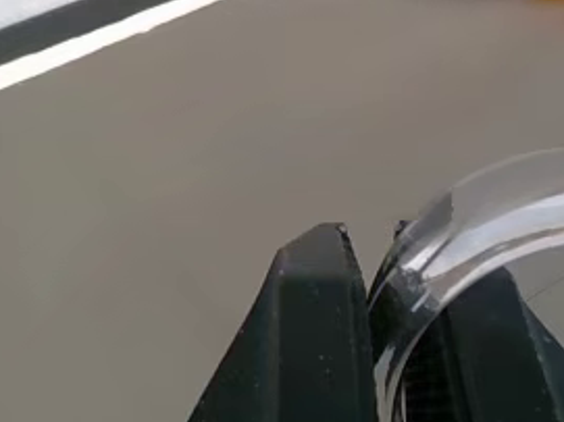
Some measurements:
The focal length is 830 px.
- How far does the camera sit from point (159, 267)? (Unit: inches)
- about 11.1 inches
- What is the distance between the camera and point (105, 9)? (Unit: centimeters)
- about 69.6 centimeters
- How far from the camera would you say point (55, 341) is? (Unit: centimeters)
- about 26.0 centimeters
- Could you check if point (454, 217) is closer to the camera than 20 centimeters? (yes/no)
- yes
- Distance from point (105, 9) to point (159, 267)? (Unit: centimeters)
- about 46.8 centimeters
